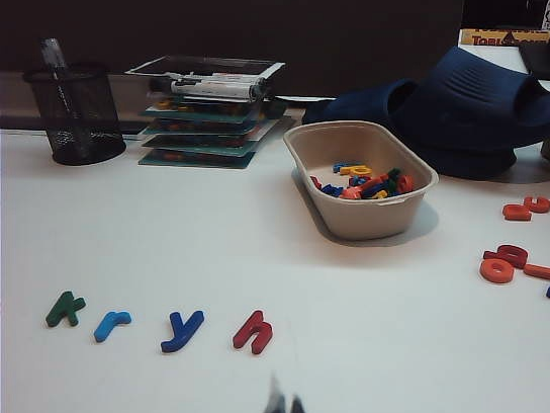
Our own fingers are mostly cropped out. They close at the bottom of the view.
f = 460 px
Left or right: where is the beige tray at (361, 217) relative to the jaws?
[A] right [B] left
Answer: A
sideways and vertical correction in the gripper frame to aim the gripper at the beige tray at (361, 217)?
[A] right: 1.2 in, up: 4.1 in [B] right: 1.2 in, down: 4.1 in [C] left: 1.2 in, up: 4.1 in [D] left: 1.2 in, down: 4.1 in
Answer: B
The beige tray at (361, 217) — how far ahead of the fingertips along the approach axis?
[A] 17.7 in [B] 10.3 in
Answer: B
